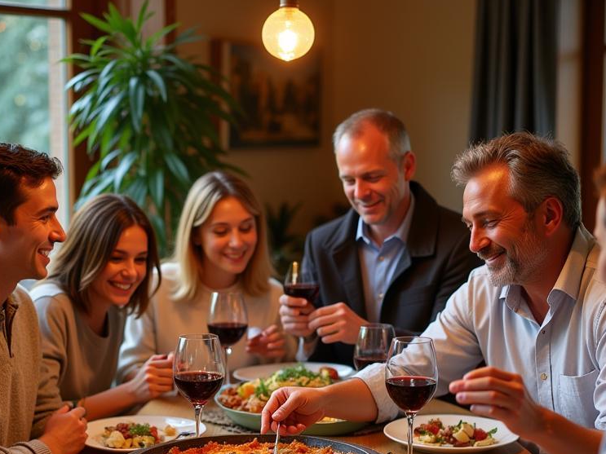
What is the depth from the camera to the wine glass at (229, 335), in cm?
288.1
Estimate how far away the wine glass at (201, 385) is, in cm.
210.7
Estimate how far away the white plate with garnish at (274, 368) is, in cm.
312.3
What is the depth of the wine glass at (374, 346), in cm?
247.3
